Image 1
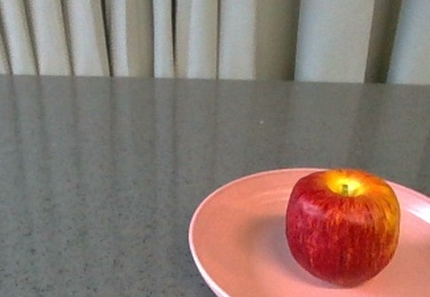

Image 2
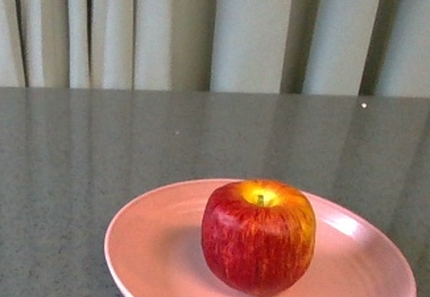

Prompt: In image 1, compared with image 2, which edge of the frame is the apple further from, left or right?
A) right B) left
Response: B)

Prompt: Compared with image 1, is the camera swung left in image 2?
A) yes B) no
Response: B)

